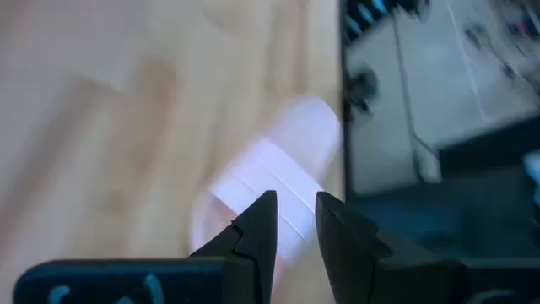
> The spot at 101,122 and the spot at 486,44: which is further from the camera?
Looks like the spot at 486,44.
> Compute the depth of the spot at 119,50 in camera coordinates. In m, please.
Roughly 0.268 m from the viewpoint.
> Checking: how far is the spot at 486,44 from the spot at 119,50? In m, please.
~3.517 m
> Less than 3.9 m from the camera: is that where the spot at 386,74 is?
Yes.
